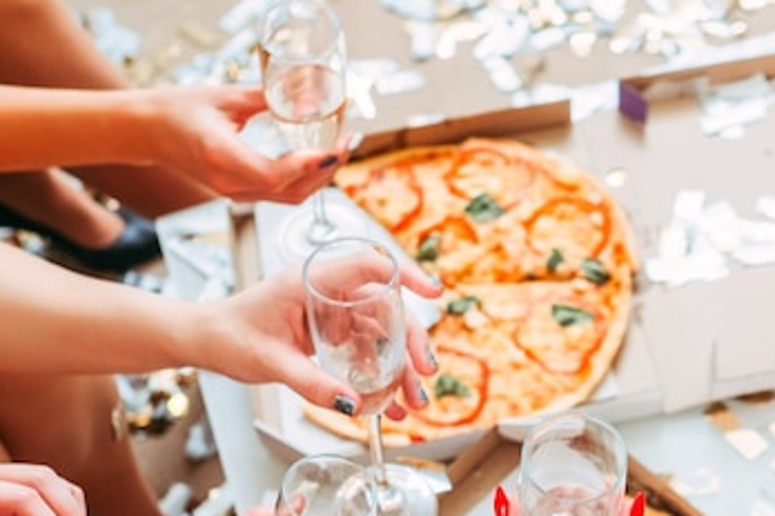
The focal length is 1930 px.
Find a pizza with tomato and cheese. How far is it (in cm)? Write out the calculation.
Pixel: (502, 279)
Endpoints: (475, 139), (526, 414)
Apparent size = sqrt((526 - 475)^2 + (414 - 139)^2) = 280 px
Real size: about 23.6 cm
Depth = focal length * real size / apparent size = 1930 * 23.6 / 280 = 162.7 cm
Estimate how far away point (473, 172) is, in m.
1.655
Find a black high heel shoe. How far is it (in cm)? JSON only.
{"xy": [85, 256], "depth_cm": 190.9}
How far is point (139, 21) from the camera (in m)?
2.107
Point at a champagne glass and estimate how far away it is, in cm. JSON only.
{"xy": [368, 361], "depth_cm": 133.2}
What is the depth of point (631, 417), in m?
1.543
